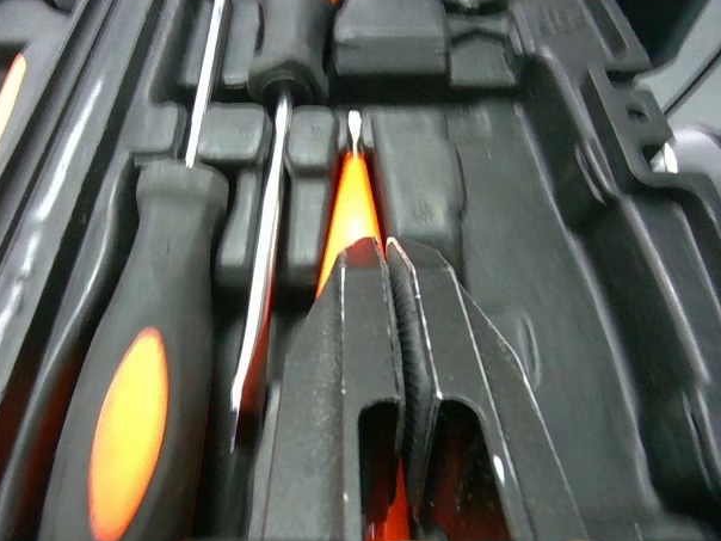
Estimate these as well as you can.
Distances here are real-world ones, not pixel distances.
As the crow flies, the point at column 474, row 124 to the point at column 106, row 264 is 10.6 cm.
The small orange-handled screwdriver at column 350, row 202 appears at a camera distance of 11.2 cm.
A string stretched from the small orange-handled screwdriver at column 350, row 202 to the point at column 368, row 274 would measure 4.0 cm.
